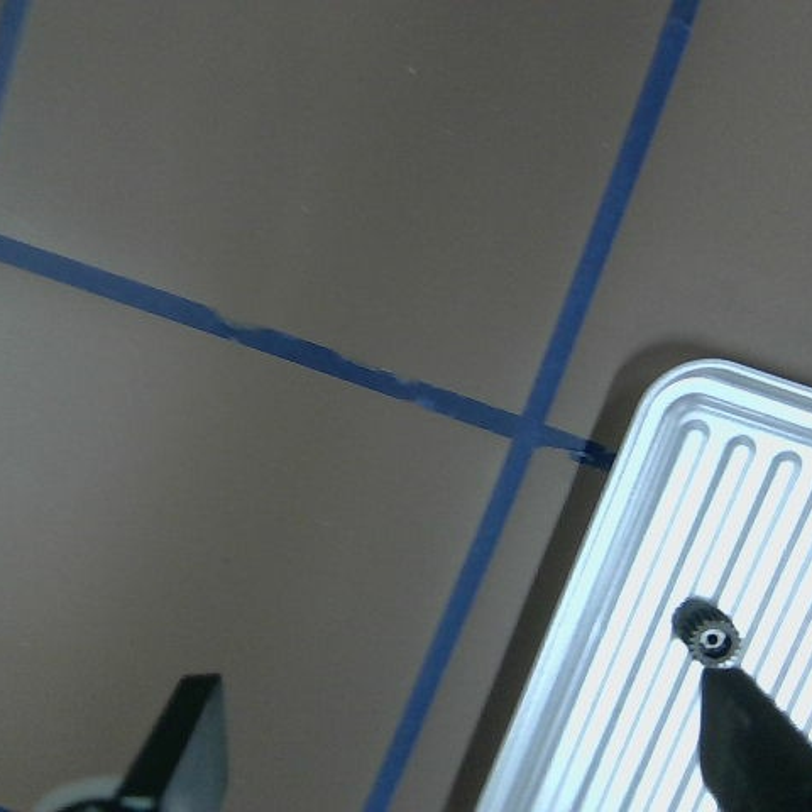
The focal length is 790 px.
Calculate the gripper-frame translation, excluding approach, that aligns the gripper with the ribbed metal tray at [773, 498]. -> right by 0.137m, then up by 0.006m
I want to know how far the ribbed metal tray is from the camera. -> 0.315m
